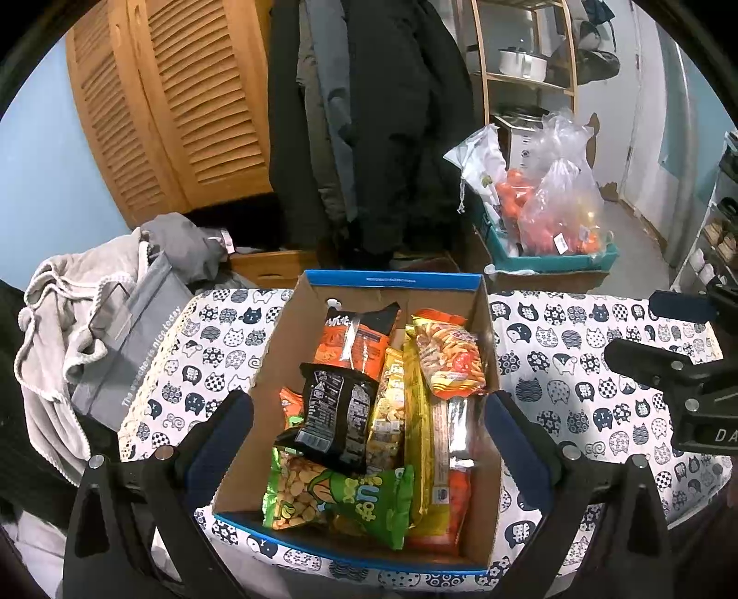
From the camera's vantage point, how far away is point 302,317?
35.8 centimetres

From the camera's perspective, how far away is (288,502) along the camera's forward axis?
190mm

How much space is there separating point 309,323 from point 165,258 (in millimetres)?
347

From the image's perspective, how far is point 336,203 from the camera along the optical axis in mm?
596

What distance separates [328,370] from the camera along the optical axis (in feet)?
0.926

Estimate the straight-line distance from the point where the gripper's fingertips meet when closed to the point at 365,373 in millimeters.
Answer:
189

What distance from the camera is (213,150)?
583 mm

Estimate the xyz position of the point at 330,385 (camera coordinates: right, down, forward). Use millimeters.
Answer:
(-36, 73, 266)

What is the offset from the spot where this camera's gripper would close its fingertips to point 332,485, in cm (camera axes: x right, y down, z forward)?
(-2.7, 10.5, 6.3)

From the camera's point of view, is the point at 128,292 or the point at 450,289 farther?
the point at 128,292

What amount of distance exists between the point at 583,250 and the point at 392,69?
548 millimetres

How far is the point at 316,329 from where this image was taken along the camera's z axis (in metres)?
0.393

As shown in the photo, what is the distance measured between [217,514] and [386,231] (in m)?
0.574

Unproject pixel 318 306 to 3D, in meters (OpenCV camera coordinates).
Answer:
(-0.069, -0.006, 0.398)

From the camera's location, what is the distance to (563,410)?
11.31 inches

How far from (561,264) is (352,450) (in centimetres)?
55.8

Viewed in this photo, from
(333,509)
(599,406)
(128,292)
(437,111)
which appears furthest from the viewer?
(437,111)

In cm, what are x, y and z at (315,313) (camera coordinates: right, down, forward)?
(-7.2, 0.4, 39.0)

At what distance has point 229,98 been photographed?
47.0cm

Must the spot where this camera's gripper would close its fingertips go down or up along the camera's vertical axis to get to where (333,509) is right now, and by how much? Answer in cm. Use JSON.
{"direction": "down", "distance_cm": 12.5}

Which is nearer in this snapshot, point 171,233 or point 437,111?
point 437,111

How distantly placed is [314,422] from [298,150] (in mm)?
530

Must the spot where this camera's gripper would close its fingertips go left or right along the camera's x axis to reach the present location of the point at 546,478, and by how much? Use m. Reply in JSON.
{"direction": "right", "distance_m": 0.049}

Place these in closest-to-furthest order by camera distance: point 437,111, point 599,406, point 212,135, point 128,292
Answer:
point 599,406, point 128,292, point 437,111, point 212,135

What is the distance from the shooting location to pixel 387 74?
388 mm

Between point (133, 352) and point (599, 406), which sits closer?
point (599, 406)

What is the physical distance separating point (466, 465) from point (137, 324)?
54.9 cm
